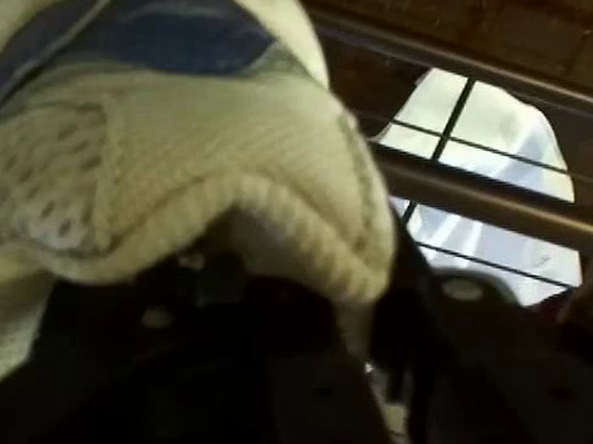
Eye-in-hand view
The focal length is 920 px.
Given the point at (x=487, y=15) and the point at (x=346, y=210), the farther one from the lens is the point at (x=487, y=15).
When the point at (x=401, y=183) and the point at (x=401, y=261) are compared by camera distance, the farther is the point at (x=401, y=183).
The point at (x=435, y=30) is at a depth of 23.4 inches.
